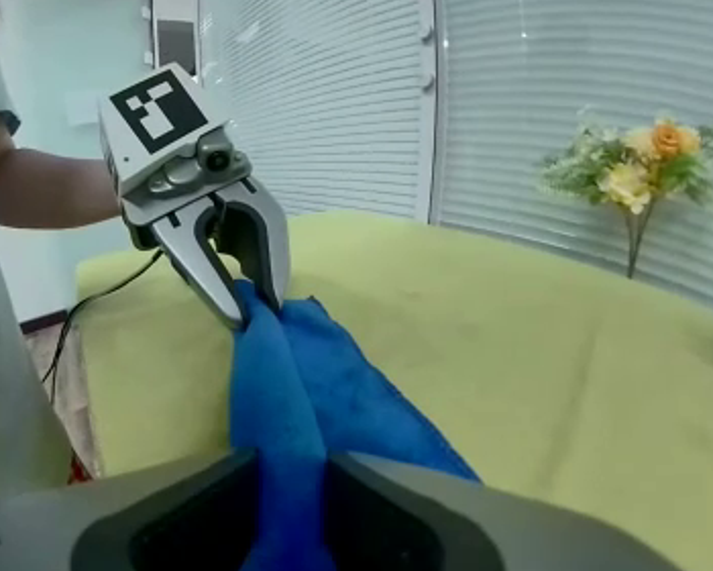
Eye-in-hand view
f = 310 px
(1) As seen in the photo, which lies farther from the camera: the point at <290, 198> or the point at <384, 361>?
Solution: The point at <290, 198> is farther.
(2) Is the point at <518, 414> nearer the camera than the point at <312, 105>, or is it the reverse?
Solution: The closer one is the point at <518, 414>.
(3) The point at <149, 206> or the point at <49, 133>, which one's closer?
Solution: The point at <149, 206>, I think.
(4) Let me know the depth of the point at <561, 404>. (Unit: meters)
Solution: 0.174 metres.
